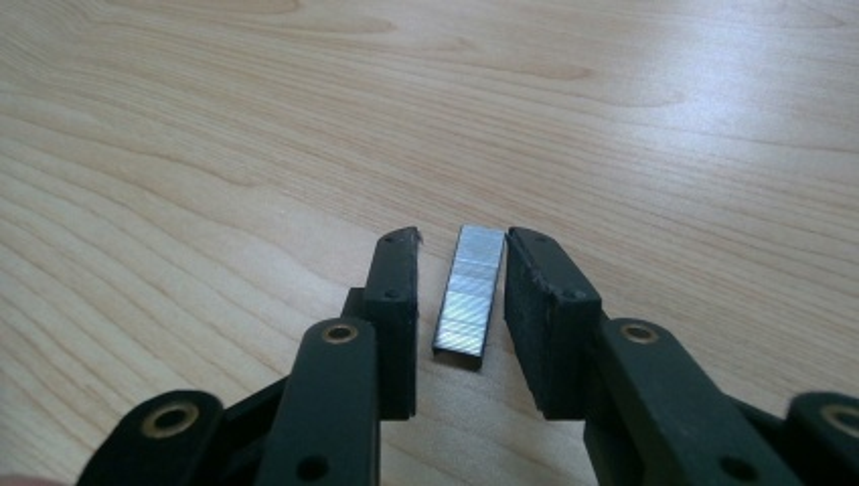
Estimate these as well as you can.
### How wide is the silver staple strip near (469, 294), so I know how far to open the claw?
12mm

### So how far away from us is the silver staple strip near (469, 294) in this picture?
114mm

